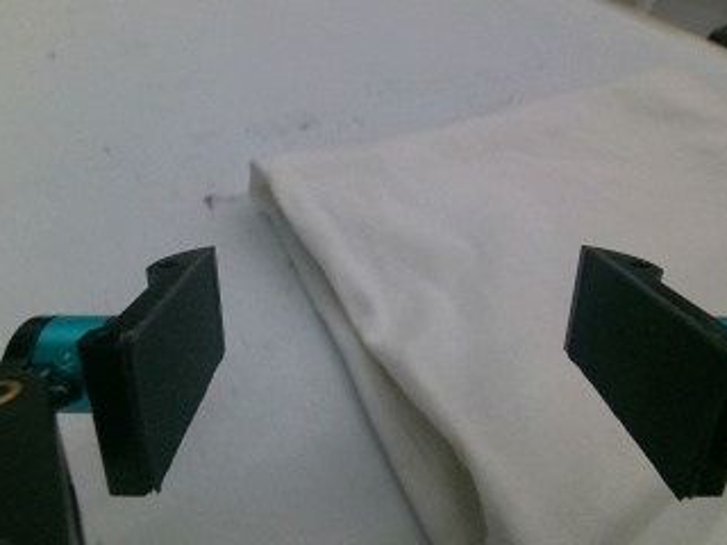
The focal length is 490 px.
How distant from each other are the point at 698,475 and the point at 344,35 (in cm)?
34.7

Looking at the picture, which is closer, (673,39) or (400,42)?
(400,42)

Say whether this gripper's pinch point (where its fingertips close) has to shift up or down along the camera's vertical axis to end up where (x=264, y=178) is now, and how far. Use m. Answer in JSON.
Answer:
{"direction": "up", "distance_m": 0.046}

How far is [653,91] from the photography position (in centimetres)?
36.3

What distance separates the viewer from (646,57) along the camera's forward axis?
1.386 ft

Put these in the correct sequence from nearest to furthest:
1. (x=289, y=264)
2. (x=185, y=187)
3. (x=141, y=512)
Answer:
(x=141, y=512)
(x=289, y=264)
(x=185, y=187)

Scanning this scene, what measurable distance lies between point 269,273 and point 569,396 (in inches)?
4.43

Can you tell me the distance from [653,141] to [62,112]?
332mm

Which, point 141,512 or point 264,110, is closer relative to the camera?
point 141,512

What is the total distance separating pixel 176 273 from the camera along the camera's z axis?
0.290 feet

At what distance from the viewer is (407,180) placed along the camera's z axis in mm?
238

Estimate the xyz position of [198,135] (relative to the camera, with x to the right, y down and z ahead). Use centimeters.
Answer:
(-8.0, -6.7, 23.7)

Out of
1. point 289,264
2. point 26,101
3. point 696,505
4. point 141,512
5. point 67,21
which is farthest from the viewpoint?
point 67,21

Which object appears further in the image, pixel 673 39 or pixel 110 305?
pixel 673 39

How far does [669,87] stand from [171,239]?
38.0 centimetres

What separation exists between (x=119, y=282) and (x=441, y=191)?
145 millimetres

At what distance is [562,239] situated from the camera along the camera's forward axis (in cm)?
22.4

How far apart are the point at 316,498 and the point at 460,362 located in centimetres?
6.6

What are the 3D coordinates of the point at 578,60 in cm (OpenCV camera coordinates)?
(16.9, -16.7, 39.0)

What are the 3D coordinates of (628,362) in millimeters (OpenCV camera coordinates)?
(47, 16, 88)

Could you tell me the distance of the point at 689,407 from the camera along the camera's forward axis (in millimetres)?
74

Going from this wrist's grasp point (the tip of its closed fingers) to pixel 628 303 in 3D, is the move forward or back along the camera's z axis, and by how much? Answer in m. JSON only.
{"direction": "back", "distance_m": 0.025}

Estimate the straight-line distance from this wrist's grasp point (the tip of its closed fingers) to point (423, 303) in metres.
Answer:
0.073

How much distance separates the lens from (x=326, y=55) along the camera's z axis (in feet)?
1.055

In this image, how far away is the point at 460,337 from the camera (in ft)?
0.577

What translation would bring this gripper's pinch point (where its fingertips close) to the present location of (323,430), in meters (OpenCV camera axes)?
(-0.019, 0.039, 0.030)

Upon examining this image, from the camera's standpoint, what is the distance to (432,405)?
0.506ft
